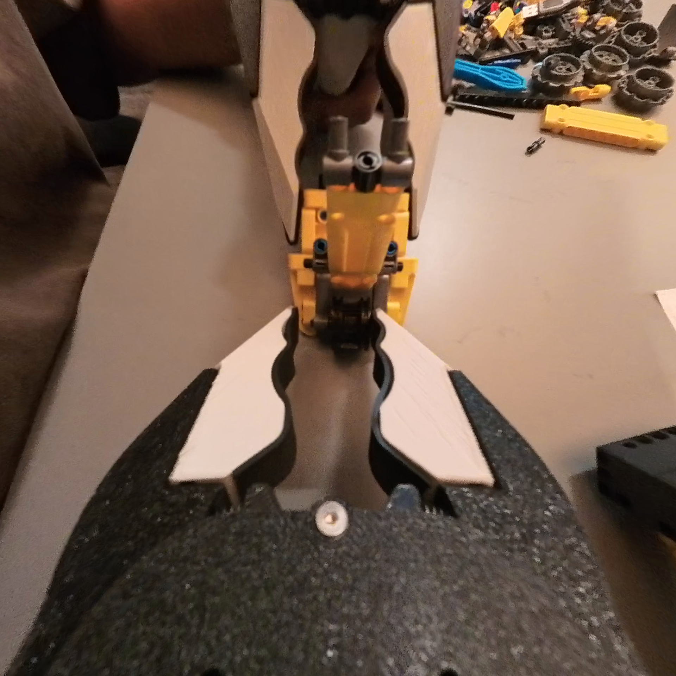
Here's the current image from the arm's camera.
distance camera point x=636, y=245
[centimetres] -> approximately 19.1 centimetres
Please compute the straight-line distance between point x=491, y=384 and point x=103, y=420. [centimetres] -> approximately 21.8 centimetres
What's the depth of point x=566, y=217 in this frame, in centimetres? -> approximately 20.1 centimetres
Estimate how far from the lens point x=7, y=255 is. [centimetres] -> approximately 15.9 centimetres
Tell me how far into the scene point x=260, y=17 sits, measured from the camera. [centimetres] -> approximately 12.6 centimetres
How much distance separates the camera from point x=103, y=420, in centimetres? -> approximately 15.8 centimetres
